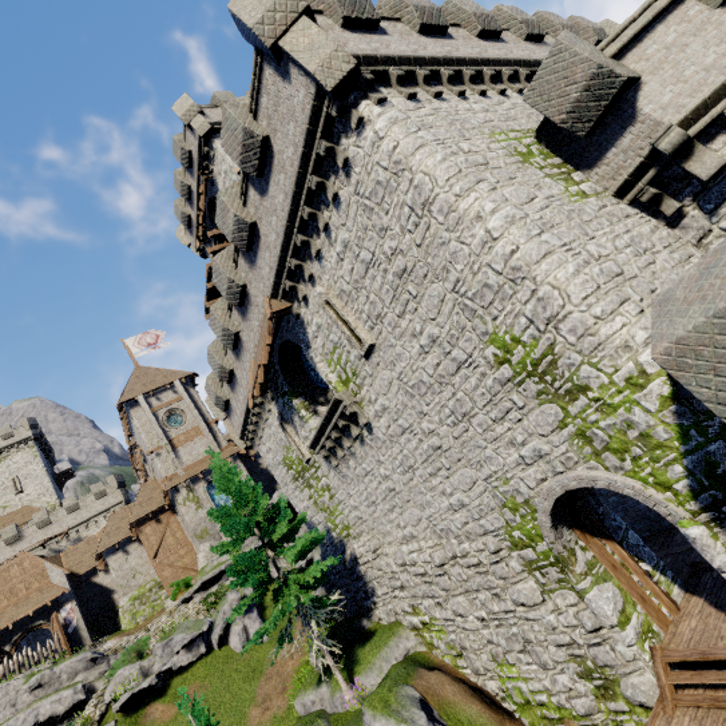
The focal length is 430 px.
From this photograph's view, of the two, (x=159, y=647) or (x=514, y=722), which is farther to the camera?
(x=159, y=647)

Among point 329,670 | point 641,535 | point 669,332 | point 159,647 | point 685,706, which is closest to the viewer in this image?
point 669,332

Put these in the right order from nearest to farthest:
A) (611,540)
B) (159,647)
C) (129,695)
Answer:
(611,540) → (129,695) → (159,647)

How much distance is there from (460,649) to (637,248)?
41.2ft

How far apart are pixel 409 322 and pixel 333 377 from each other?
15.1 ft

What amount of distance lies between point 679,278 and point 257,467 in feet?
128

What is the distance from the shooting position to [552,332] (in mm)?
8439

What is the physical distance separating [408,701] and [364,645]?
4.97 metres

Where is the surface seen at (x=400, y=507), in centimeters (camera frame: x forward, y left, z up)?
(1506, -124, -495)

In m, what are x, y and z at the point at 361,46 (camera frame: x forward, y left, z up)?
(10.43, 0.05, 7.94)

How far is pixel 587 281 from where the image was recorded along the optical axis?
26.2 ft

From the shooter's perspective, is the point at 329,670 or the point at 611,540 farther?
the point at 329,670

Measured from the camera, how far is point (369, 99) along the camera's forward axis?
982 centimetres

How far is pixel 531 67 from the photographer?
14457 millimetres

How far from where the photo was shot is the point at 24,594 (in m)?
32.0

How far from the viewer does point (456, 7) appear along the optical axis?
14266mm

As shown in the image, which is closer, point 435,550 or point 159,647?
point 435,550

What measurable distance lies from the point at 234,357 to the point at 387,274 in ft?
38.7

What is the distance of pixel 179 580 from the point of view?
31.2 m

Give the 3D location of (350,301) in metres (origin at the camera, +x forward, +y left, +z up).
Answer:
(12.71, 0.39, 1.86)

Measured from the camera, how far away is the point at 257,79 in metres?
11.2

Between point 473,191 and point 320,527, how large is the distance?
58.3ft

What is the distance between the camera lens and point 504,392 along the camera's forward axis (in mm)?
9845
